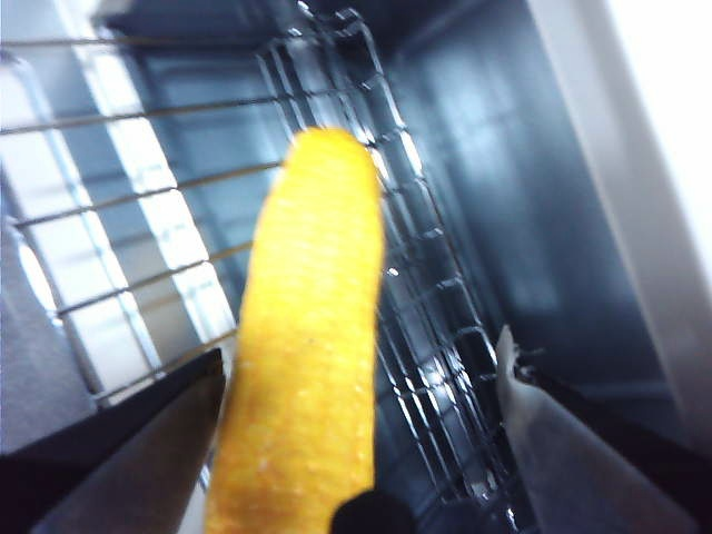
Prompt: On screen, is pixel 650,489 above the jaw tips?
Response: no

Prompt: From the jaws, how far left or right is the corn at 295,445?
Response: 0.015 metres left

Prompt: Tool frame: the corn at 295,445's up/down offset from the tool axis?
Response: 0.004 metres down

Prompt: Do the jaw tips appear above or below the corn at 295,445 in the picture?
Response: above

